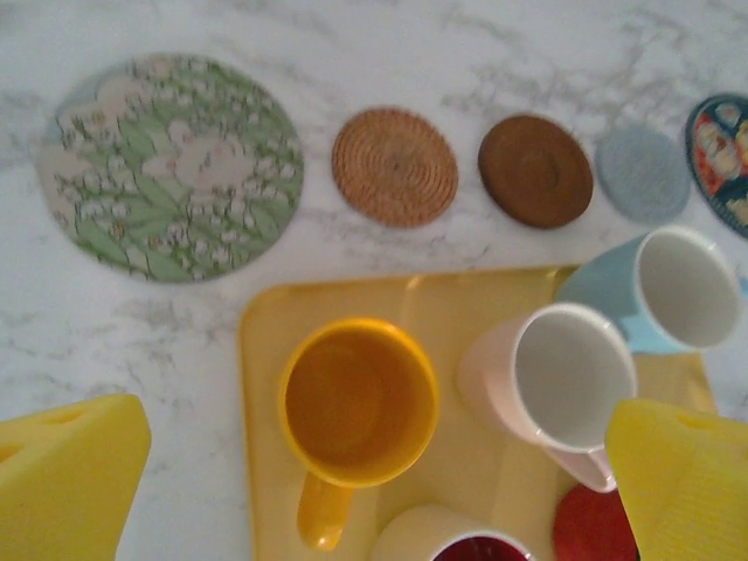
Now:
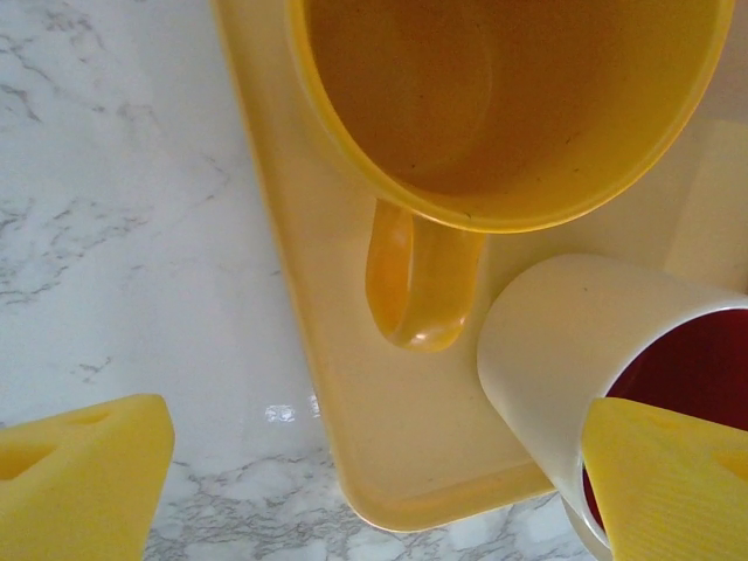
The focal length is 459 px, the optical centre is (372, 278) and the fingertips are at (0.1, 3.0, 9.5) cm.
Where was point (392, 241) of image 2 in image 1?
[314, 491]
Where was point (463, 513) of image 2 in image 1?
out of view
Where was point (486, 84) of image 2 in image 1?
[374, 405]
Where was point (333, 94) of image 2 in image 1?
[290, 413]
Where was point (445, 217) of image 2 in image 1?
[331, 480]
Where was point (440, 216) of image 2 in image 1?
[330, 480]
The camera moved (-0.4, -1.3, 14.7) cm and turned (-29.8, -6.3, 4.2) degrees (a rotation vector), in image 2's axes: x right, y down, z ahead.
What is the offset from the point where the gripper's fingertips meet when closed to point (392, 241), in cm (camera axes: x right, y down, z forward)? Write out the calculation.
Match in image 1: (314, 491)
Lens distortion: small, but there's too little parallax to triangulate reliably
Depth by eye ≈ 13.4 cm
Right of the camera = (x − centre x) × depth / focal length = (392 − 372) × 13.4 / 459 = 0.6 cm
Down from the camera = (y − centre y) × depth / focal length = (241 − 278) × 13.4 / 459 = -1.1 cm
Offset = (right, down, depth) − fingertips = (0.6, -1.1, 13.4) − (0.1, 3.0, 9.5) = (0.5, -4.1, 3.9) cm
Between the fingers? no
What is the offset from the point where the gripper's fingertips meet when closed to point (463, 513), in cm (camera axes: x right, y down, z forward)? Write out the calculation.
Match in image 1: out of view, so can't triangulate
Depth by eye ≈ 20.9 cm
Right of the camera = (x − centre x) × depth / focal length = (463 − 372) × 20.9 / 459 = 4.1 cm
Down from the camera = (y − centre y) × depth / focal length = (513 − 278) × 20.9 / 459 = 10.7 cm
Offset = (right, down, depth) − fingertips = (4.1, 10.7, 20.9) − (0.1, 3.0, 9.5) = (4.0, 7.7, 11.4) cm
Between the fingers? no
